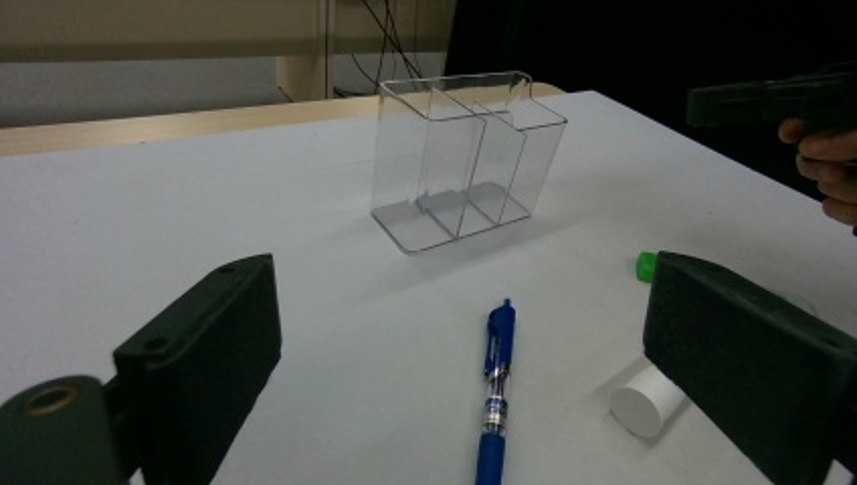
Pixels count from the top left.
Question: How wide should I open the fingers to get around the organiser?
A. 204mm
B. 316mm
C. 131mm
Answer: C. 131mm

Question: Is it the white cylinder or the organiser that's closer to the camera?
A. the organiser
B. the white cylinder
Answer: B. the white cylinder

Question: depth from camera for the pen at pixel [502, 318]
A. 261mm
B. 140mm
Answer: A. 261mm

